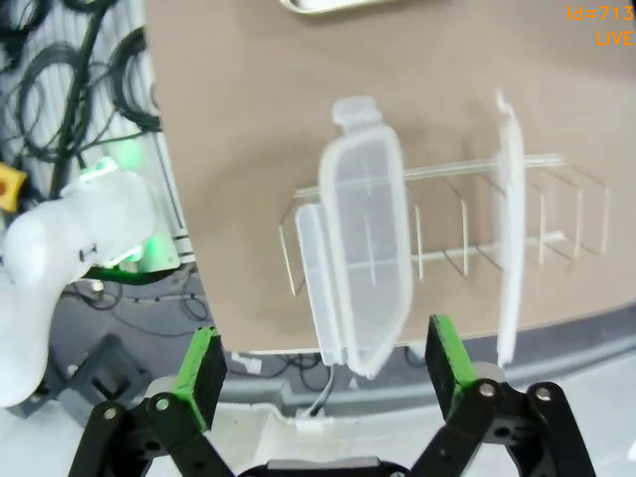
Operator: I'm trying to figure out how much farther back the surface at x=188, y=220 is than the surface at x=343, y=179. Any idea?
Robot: 17.5 cm.
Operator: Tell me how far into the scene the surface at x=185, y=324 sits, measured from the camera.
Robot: 155.7 cm.
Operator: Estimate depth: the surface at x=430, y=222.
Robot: 37.4 cm.
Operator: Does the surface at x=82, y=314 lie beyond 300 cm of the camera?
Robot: No.
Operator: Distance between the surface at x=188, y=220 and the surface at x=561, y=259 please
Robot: 45.0 cm.
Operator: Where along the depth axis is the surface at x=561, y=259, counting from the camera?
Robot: 36.8 cm.
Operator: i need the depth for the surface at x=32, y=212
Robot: 34.5 cm.
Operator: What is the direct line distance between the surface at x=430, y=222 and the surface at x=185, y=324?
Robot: 144.1 cm.
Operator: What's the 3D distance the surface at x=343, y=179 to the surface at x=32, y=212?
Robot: 38.5 cm.
